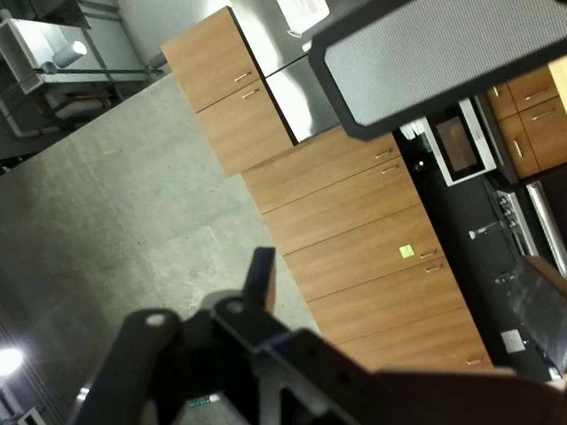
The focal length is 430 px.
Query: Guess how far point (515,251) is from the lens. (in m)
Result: approximately 2.34 metres
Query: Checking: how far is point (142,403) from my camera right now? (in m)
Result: approximately 0.08 metres
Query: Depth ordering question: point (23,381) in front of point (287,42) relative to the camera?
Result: no
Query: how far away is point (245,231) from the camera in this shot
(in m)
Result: approximately 3.17 metres
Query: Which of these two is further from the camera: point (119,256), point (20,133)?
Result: point (20,133)
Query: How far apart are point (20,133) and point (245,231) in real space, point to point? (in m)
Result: approximately 2.57 metres
